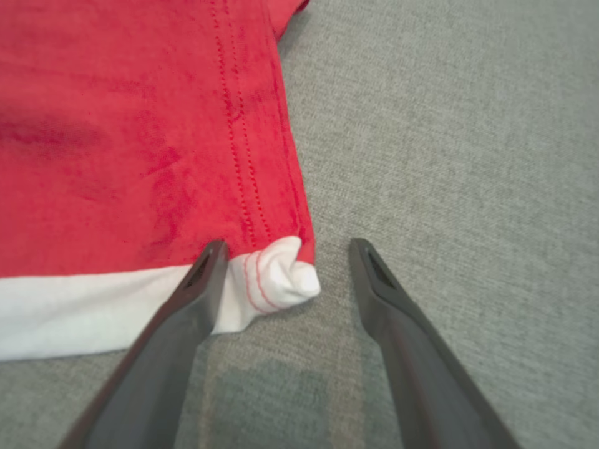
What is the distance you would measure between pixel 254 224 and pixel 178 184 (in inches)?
1.13

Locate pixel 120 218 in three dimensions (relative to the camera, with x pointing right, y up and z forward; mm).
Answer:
(-56, 2, 92)

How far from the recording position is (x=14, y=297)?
7.8 cm

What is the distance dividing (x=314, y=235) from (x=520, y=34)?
0.17 metres

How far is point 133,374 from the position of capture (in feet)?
0.19

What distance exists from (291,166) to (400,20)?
10.6 centimetres

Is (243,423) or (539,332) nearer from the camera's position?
(243,423)

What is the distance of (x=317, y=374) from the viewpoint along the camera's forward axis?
0.09 meters

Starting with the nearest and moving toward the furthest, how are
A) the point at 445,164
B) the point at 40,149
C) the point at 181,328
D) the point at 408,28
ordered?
1. the point at 181,328
2. the point at 40,149
3. the point at 445,164
4. the point at 408,28

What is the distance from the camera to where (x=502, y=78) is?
5.80 inches

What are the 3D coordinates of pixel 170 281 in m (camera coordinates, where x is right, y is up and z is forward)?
(-0.039, -0.017, 0.089)

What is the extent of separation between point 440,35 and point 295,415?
0.577 feet

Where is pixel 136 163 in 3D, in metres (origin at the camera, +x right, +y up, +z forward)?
(-0.054, 0.020, 0.098)

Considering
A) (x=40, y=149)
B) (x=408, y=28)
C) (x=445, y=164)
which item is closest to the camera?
(x=40, y=149)

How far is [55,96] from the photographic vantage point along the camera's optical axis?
9.5cm

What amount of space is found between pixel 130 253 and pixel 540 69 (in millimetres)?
203

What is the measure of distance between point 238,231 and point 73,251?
49 millimetres

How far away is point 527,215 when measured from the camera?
119 millimetres

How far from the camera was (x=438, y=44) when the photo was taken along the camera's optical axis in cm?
15.0

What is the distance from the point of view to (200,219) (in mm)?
97

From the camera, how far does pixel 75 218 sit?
89 mm

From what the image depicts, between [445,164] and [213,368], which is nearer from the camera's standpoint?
[213,368]

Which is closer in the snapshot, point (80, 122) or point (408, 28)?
point (80, 122)
